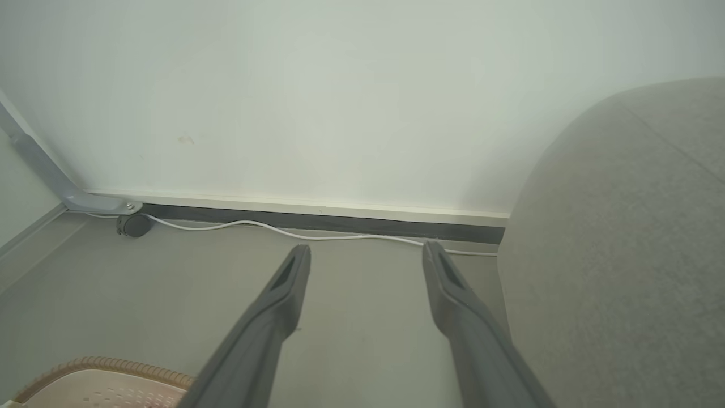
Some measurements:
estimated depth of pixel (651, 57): 12 in
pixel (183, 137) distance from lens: 21 in
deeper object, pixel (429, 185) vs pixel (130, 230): pixel (130, 230)
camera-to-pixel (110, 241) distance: 26 in
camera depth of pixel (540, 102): 15 in
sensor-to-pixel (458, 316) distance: 3 in
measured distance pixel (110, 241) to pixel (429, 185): 29 in
